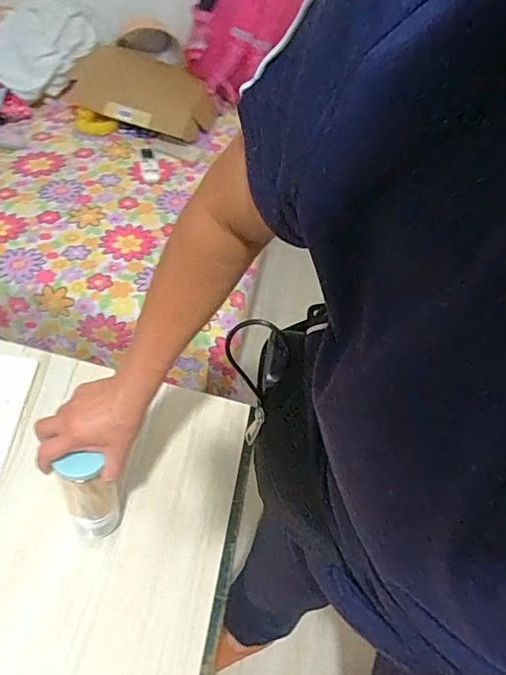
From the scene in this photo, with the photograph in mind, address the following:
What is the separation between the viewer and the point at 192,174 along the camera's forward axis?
1.490m

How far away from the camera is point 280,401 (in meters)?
0.386

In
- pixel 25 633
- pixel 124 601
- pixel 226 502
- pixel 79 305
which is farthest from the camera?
pixel 79 305

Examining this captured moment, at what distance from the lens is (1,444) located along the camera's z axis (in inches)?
27.48

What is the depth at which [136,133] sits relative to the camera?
5.015 ft

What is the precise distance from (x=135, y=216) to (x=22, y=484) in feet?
2.836

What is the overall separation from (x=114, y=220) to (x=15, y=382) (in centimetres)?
66.6

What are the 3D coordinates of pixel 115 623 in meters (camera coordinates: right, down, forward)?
(-0.179, 0.371, 0.605)

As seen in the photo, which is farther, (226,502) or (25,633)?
(226,502)

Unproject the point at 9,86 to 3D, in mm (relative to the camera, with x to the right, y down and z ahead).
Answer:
(-778, -798, 1511)

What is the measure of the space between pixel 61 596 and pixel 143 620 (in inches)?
4.38

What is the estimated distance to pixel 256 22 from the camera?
5.242 ft

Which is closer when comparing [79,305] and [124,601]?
[124,601]

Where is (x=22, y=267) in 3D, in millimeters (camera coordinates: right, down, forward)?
(-567, -169, 1148)

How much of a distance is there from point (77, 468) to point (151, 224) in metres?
0.943

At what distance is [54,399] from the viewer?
75.8cm

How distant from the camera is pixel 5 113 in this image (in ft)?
4.792

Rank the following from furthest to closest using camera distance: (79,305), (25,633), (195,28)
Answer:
(195,28) → (79,305) → (25,633)

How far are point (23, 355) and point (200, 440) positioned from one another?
0.341 m

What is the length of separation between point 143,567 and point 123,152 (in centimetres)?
123.0

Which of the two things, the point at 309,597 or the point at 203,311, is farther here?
the point at 309,597

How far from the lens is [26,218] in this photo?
49.38 inches

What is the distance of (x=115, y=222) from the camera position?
1.308 meters
